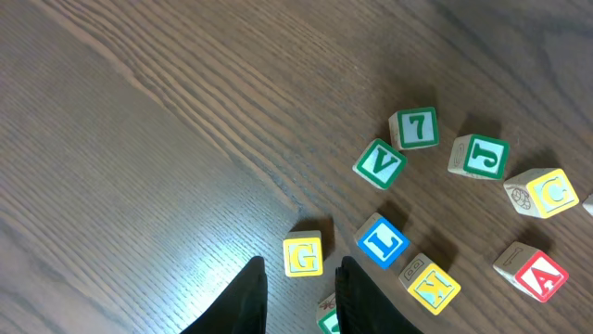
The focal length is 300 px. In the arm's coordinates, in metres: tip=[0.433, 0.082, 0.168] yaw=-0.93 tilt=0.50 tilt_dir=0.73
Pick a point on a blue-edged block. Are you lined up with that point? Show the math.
Blue-edged block: pixel (382, 241)
Where the gripper would land: (307, 213)
Error right in the image ≈ 0.059 m
Error up in the image ≈ -0.018 m
Image right, in the arm's axes = (cos(yaw), sin(yaw)) = (cos(-0.93), sin(-0.93)) = (0.598, -0.802)
Image up, in the arm's axes = (-sin(yaw), cos(yaw)) = (0.802, 0.598)
Move = error right × image right + error up × image up = 0.059 × (0.598, -0.802) + (-0.018) × (0.802, 0.598) = (0.021, -0.058) m
Target = tip + move = (0.433, 0.082) + (0.021, -0.058) = (0.454, 0.024) m
Length of the move = √(0.021² + (-0.058)²) = 0.062 m
Lined up (within 0.02 m)? 0.062 ≥ 0.02, so no
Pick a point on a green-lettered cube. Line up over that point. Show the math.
Green-lettered cube: pixel (380, 165)
Where the gripper would land: (307, 213)
Error right in the image ≈ 0.058 m
Error up in the image ≈ 0.041 m
Image right, in the arm's axes = (cos(yaw), sin(yaw)) = (cos(-0.93), sin(-0.93)) = (0.598, -0.802)
Image up, in the arm's axes = (-sin(yaw), cos(yaw)) = (0.802, 0.598)
Move = error right × image right + error up × image up = 0.058 × (0.598, -0.802) + 0.041 × (0.802, 0.598) = (0.068, -0.022) m
Target = tip + move = (0.433, 0.082) + (0.068, -0.022) = (0.501, 0.060) m
Length of the move = √(0.068² + (-0.022)²) = 0.071 m
Lined up before moving (within 0.02 m)? 0.071 ≥ 0.02, so no
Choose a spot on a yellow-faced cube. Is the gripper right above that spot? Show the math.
Yellow-faced cube: pixel (301, 244)
Where the gripper would land: (307, 213)
Error right in the image ≈ -0.003 m
Error up in the image ≈ -0.021 m
Image right, in the arm's axes = (cos(yaw), sin(yaw)) = (cos(-0.93), sin(-0.93)) = (0.598, -0.802)
Image up, in the arm's axes = (-sin(yaw), cos(yaw)) = (0.802, 0.598)
Move = error right × image right + error up × image up = -0.003 × (0.598, -0.802) + (-0.021) × (0.802, 0.598) = (-0.019, -0.010) m
Target = tip + move = (0.433, 0.082) + (-0.019, -0.010) = (0.414, 0.072) m
Length of the move = √((-0.019)² + (-0.010)²) = 0.021 m
Lined up (within 0.02 m)? 0.021 ≥ 0.02, so no
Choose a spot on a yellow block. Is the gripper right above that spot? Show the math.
Yellow block: pixel (435, 288)
Where the gripper would land: (307, 213)
Error right in the image ≈ 0.101 m
Error up in the image ≈ -0.053 m
Image right, in the arm's axes = (cos(yaw), sin(yaw)) = (cos(-0.93), sin(-0.93)) = (0.598, -0.802)
Image up, in the arm's axes = (-sin(yaw), cos(yaw)) = (0.802, 0.598)
Move = error right × image right + error up × image up = 0.101 × (0.598, -0.802) + (-0.053) × (0.802, 0.598) = (0.018, -0.113) m
Target = tip + move = (0.433, 0.082) + (0.018, -0.113) = (0.451, -0.031) m
Length of the move = √(0.018² + (-0.113)²) = 0.114 m
Lined up (within 0.02 m)? 0.114 ≥ 0.02, so no
